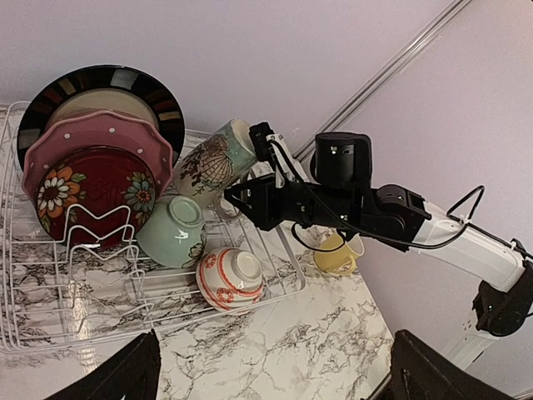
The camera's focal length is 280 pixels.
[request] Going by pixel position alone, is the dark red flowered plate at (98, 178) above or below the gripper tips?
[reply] Above
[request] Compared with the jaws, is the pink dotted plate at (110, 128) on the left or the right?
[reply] Left
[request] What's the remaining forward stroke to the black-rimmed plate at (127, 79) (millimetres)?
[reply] Approximately 231mm
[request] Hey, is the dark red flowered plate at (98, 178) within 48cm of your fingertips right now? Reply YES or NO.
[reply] YES
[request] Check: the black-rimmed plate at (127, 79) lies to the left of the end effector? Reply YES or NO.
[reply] YES
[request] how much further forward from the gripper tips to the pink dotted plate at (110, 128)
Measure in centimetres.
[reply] Approximately 20.7cm
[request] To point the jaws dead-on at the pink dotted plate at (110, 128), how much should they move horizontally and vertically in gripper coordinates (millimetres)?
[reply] 174mm to the left, 54mm up
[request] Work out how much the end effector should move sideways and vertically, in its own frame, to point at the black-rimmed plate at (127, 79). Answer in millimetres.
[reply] 161mm to the left, 104mm up
